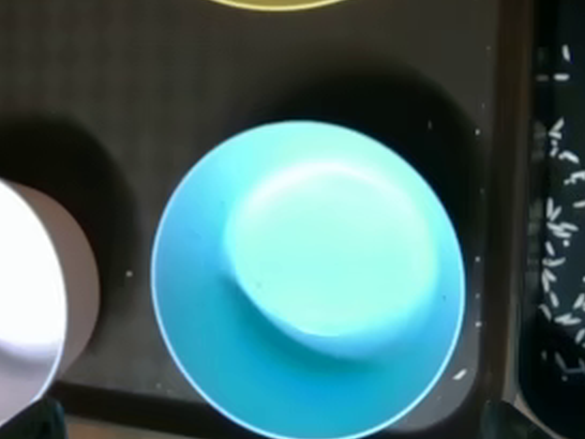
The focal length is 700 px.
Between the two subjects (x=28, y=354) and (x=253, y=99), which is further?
(x=28, y=354)

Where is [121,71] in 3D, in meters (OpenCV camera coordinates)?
(-0.081, -0.070, 0.324)

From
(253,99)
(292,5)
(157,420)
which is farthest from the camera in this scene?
(157,420)

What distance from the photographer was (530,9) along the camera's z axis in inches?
10.62

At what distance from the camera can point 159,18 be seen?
1.039 ft

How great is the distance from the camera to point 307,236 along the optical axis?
29.8 centimetres

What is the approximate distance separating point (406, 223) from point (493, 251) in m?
0.036

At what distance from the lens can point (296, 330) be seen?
0.304m

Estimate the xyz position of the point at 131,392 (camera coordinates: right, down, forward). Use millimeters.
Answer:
(-78, 84, 336)

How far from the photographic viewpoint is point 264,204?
30.1 centimetres

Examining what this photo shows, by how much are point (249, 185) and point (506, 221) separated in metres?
0.105

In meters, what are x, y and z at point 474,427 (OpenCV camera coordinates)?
(0.074, 0.084, 0.287)

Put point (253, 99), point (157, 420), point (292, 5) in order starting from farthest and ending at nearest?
point (157, 420)
point (253, 99)
point (292, 5)

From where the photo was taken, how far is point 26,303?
1.143 ft

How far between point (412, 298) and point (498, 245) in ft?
0.131

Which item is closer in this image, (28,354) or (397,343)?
(397,343)

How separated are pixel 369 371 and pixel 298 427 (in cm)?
3.8

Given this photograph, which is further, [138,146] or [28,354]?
[28,354]

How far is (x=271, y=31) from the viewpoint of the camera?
302mm

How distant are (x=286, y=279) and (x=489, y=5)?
0.139 m

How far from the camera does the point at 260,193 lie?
0.299 metres

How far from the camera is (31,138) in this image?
341 mm

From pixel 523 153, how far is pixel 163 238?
146mm
